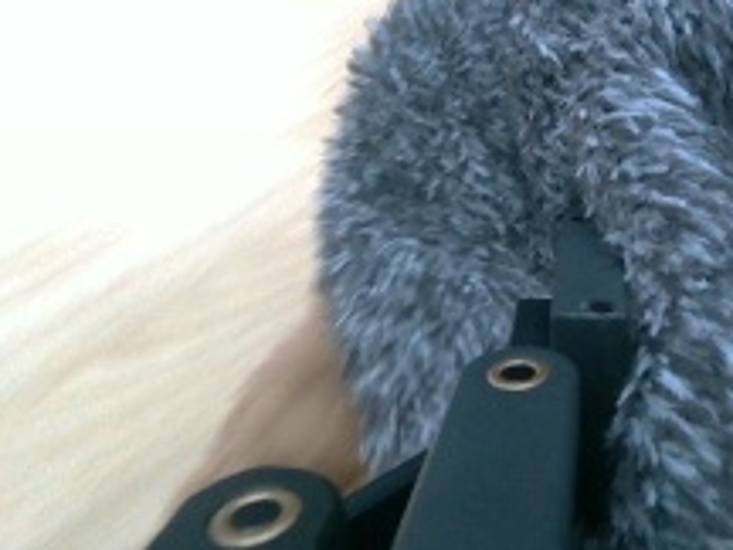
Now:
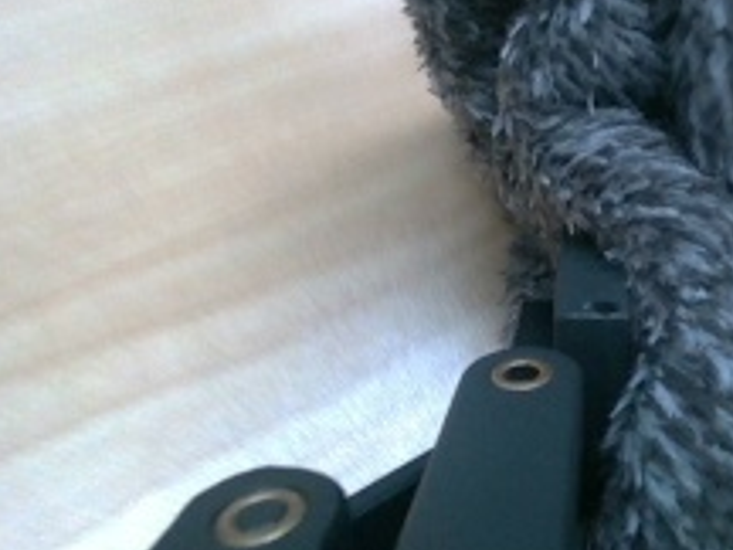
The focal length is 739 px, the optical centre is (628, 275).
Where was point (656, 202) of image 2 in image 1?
moved
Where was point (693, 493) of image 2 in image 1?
moved
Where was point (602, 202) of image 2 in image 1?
moved
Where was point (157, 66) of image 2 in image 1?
out of view
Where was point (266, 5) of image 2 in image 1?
out of view
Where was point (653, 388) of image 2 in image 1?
moved
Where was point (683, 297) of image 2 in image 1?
moved
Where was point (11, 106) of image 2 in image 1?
out of view
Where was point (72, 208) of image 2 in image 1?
out of view
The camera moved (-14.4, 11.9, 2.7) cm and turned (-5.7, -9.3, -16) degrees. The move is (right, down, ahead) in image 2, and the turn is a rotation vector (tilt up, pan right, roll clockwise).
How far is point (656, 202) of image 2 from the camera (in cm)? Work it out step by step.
Match in image 1: it moved, so can't triangulate
Estimated depth ≈ 9.0 cm
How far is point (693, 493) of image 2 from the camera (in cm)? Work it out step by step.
Match in image 1: it moved, so can't triangulate
Estimated depth ≈ 7.2 cm
